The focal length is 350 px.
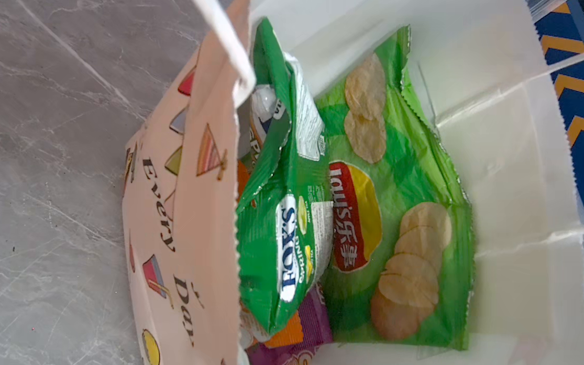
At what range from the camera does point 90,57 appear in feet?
1.167

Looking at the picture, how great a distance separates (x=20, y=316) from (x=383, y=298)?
0.287 meters

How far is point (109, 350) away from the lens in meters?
0.283

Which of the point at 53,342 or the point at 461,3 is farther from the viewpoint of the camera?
the point at 53,342

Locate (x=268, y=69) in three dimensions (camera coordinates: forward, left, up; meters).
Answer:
(0.143, 0.010, 0.041)

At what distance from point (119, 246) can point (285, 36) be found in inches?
9.73

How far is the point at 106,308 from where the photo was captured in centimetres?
29.2

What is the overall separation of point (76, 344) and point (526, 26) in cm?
37.2

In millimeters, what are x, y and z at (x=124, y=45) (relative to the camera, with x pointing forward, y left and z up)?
(376, 185, 139)

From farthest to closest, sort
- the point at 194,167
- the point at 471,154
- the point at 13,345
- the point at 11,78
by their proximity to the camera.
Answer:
the point at 11,78, the point at 13,345, the point at 471,154, the point at 194,167

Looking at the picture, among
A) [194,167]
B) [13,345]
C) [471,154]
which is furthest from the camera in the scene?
[13,345]

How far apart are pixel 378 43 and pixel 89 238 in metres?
0.279

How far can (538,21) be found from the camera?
0.796m

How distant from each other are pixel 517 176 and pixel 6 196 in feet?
1.260

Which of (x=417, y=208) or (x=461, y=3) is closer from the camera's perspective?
(x=461, y=3)

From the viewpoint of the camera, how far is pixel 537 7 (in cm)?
77.7

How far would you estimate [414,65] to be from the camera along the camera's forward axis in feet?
0.774

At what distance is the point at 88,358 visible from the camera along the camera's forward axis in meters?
0.275

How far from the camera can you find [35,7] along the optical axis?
0.345 metres

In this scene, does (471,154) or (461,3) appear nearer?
(461,3)

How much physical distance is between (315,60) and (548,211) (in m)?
0.149

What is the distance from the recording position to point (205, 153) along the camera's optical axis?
0.325ft

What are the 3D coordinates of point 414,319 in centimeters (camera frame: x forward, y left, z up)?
(21.9, -7.2, -7.8)
